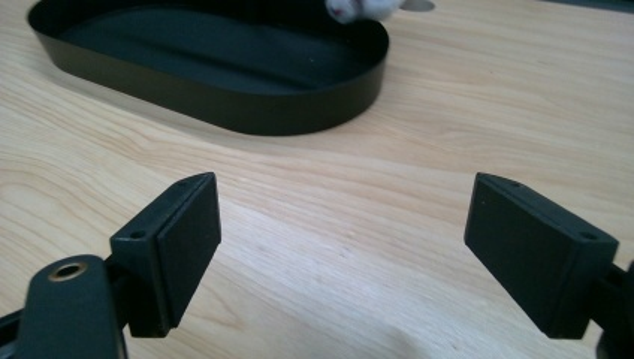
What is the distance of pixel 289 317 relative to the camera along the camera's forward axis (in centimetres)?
12.5

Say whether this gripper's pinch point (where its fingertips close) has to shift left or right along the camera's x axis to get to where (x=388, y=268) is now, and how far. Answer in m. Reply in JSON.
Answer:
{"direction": "right", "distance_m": 0.022}

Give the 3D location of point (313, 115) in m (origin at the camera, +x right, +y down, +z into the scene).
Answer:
(-0.001, -0.038, 0.191)

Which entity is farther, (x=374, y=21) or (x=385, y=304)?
(x=374, y=21)

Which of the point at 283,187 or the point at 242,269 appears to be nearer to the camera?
the point at 242,269

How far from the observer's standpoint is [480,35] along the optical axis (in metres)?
0.310

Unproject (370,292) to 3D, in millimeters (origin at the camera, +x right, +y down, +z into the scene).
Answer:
(22, 46, 132)

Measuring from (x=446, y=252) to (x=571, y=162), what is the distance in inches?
4.31

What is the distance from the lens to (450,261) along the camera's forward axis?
0.469 ft

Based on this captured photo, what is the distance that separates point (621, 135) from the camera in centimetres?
20.6

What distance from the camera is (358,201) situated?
6.50 inches

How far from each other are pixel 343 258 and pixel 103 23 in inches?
12.81

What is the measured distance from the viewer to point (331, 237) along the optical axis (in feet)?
0.493

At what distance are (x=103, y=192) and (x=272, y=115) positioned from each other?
0.097 metres

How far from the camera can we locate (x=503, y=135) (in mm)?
204

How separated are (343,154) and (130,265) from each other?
0.455 feet

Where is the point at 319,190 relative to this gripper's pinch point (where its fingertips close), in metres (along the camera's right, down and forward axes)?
(-0.007, -0.003, 0.057)

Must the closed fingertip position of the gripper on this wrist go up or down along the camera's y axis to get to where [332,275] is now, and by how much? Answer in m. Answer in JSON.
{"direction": "down", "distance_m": 0.032}

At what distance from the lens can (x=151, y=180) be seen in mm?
173

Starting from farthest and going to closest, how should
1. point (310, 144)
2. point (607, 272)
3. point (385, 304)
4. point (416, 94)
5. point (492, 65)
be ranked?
point (492, 65) → point (416, 94) → point (310, 144) → point (385, 304) → point (607, 272)

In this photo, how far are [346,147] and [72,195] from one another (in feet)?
0.484

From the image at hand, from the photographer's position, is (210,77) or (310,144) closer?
(310,144)

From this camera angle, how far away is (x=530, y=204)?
0.078 meters

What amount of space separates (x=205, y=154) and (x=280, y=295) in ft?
0.316

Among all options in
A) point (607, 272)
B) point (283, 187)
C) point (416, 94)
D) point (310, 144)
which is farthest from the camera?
point (416, 94)

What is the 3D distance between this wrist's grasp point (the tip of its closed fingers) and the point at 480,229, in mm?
43

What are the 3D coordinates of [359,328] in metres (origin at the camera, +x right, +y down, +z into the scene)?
(0.017, 0.056, 0.122)
